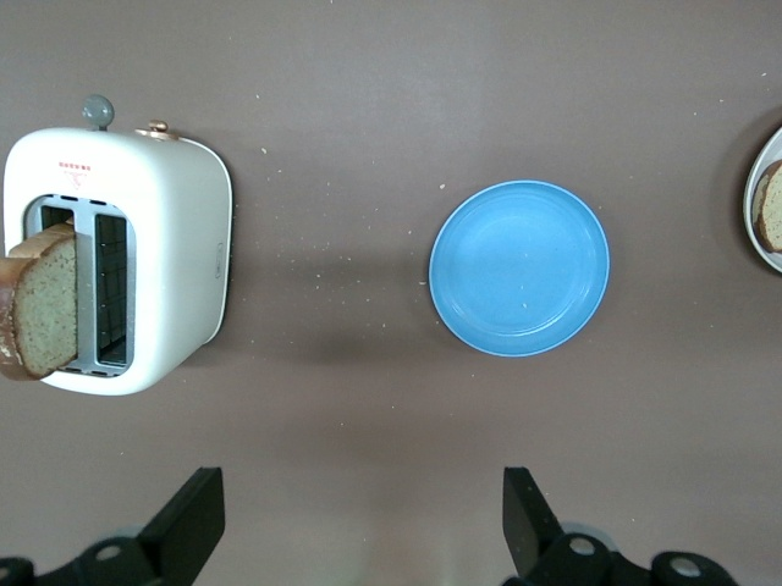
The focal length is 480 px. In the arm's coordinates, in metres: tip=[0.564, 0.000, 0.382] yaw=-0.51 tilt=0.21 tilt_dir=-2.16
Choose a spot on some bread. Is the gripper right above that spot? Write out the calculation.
Bread: at (39, 267)
Spot straight below the gripper: (390, 253)
Error right in the image ≈ -0.248 m
Error up in the image ≈ 0.034 m, ignoring height (the point only appears below the landing spot because of the viewpoint)
Image right, in the arm's axes = (cos(yaw), sin(yaw)) = (cos(-0.51), sin(-0.51)) = (0.873, -0.488)
Image up, in the arm's axes = (-sin(yaw), cos(yaw)) = (0.488, 0.873)
Move = error right × image right + error up × image up = -0.248 × (0.873, -0.488) + 0.034 × (0.488, 0.873) = (-0.200, 0.151) m
New position = tip + move = (0.564, 0.000) + (-0.200, 0.151) = (0.364, 0.151) m
Distance to move = √((-0.200)² + 0.151²) = 0.251 m
Lined up (within 0.02 m)? 0.251 ≥ 0.02, so no
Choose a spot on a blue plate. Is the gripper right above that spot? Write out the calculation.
Blue plate: at (519, 255)
Spot straight below the gripper: (390, 253)
Error right in the image ≈ 0.145 m
Error up in the image ≈ -0.003 m
Image right, in the arm's axes = (cos(yaw), sin(yaw)) = (cos(-0.51), sin(-0.51)) = (0.873, -0.488)
Image up, in the arm's axes = (-sin(yaw), cos(yaw)) = (0.488, 0.873)
Move = error right × image right + error up × image up = 0.145 × (0.873, -0.488) + (-0.003) × (0.488, 0.873) = (0.125, -0.073) m
New position = tip + move = (0.564, 0.000) + (0.125, -0.073) = (0.689, -0.073) m
Distance to move = √(0.125² + (-0.073)²) = 0.145 m
Lined up (within 0.02 m)? 0.145 ≥ 0.02, so no
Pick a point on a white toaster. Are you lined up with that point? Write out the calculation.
White toaster: at (144, 194)
Spot straight below the gripper: (390, 253)
Error right in the image ≈ -0.186 m
Error up in the image ≈ 0.081 m
Image right, in the arm's axes = (cos(yaw), sin(yaw)) = (cos(-0.51), sin(-0.51)) = (0.873, -0.488)
Image up, in the arm's axes = (-sin(yaw), cos(yaw)) = (0.488, 0.873)
Move = error right × image right + error up × image up = -0.186 × (0.873, -0.488) + 0.081 × (0.488, 0.873) = (-0.123, 0.161) m
New position = tip + move = (0.564, 0.000) + (-0.123, 0.161) = (0.441, 0.161) m
Distance to move = √((-0.123)² + 0.161²) = 0.203 m
Lined up (within 0.02 m)? 0.203 ≥ 0.02, so no
